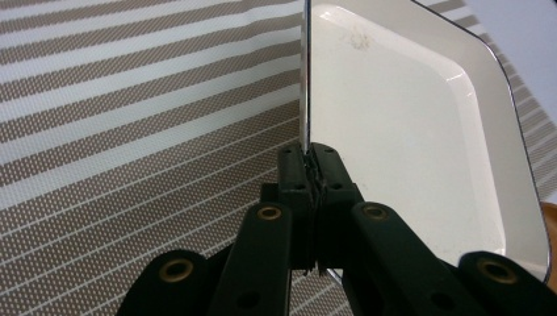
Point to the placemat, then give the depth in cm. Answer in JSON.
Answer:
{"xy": [132, 119], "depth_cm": 16.7}

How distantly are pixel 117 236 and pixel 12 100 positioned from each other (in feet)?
0.311

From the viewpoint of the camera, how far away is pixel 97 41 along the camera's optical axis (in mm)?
177

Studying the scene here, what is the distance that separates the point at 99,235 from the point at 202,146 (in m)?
0.071

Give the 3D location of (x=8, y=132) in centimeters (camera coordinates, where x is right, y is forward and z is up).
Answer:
(-14.2, 14.9, 1.4)

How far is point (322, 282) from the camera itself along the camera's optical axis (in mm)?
164

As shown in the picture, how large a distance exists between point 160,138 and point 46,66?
78mm

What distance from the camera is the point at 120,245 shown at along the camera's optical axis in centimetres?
14.5

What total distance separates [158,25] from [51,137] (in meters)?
0.096

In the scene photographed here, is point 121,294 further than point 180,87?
No

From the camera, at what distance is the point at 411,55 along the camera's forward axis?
185 millimetres

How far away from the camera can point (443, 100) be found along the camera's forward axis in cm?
18.4

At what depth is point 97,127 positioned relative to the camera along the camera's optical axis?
16.1 cm

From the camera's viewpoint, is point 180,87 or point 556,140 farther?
point 556,140

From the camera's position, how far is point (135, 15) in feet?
0.622

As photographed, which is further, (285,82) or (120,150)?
(285,82)

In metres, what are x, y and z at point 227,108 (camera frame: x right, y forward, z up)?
(-0.033, 0.184, 0.032)

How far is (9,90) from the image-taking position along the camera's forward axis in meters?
0.156
